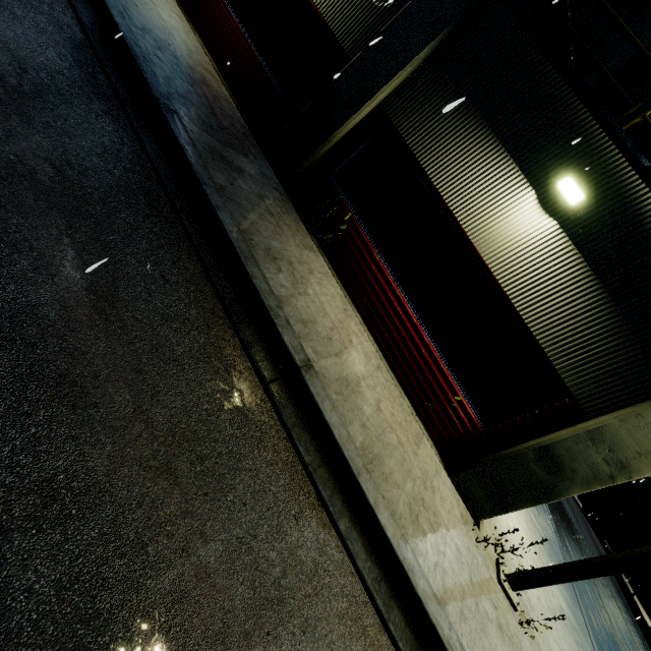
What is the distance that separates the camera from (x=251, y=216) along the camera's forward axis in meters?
4.97

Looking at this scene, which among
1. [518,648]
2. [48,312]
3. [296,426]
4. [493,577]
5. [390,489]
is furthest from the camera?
[493,577]

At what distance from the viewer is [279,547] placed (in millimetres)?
2699

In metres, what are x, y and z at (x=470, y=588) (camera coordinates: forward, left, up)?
(4.43, -1.97, -3.58)

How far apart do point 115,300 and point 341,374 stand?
2.90 metres

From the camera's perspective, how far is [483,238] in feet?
19.5

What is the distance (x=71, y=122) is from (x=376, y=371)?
17.0 ft

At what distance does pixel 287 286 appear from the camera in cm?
471

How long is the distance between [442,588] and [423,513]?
81 cm

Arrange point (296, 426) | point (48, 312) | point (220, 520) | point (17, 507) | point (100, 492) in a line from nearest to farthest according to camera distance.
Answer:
point (17, 507) < point (100, 492) < point (48, 312) < point (220, 520) < point (296, 426)

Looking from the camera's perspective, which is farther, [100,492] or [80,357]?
[80,357]

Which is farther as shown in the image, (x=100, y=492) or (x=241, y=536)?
(x=241, y=536)

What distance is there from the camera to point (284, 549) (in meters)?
2.73

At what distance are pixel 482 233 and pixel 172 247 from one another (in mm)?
5189

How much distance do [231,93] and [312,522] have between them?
30.3 feet

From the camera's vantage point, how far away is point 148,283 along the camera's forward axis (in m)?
3.03

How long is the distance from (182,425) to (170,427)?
105 millimetres

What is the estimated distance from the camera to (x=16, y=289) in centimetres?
213

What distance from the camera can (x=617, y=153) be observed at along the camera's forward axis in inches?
200

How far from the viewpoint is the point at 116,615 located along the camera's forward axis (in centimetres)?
171

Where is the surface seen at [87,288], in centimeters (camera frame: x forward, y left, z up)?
(253, 185, 29)

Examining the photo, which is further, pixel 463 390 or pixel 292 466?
pixel 463 390

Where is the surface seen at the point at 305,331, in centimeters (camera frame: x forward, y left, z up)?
(445, 27, -8)
